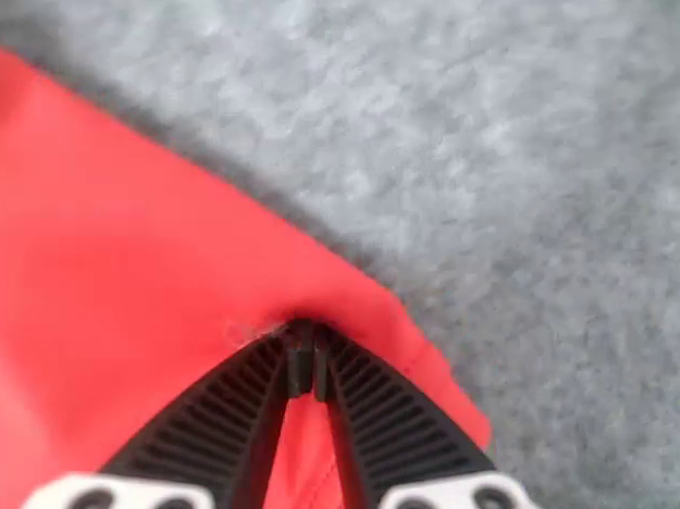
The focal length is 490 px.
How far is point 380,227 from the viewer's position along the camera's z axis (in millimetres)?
115

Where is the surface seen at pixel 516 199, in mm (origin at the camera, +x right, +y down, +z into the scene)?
(41, -13, 115)

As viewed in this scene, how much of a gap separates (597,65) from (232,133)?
0.081 metres

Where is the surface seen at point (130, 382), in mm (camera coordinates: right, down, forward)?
(-51, 31, 120)

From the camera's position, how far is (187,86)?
0.102 m

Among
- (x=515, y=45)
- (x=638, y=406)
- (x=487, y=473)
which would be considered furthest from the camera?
(x=638, y=406)

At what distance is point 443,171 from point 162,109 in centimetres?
6.2

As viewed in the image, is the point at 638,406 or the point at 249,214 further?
the point at 638,406

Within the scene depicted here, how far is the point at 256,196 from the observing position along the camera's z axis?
0.110 metres

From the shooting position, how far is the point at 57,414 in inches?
4.71

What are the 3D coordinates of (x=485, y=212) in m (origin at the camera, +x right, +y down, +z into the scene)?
(0.034, -0.010, 0.115)

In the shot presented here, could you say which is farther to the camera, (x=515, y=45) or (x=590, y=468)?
(x=590, y=468)

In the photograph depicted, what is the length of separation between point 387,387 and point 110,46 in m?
0.090

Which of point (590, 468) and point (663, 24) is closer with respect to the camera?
point (663, 24)

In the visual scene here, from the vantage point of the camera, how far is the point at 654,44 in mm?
105

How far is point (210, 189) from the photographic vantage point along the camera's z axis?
0.349 ft

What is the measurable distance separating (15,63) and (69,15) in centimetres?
1.4

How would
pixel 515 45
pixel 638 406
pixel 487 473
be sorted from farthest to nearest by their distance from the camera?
pixel 638 406 → pixel 515 45 → pixel 487 473

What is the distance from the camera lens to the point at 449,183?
0.112m

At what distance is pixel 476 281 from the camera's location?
0.121 meters

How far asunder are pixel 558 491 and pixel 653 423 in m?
0.033

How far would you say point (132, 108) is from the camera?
0.103m

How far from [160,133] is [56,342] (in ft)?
0.178
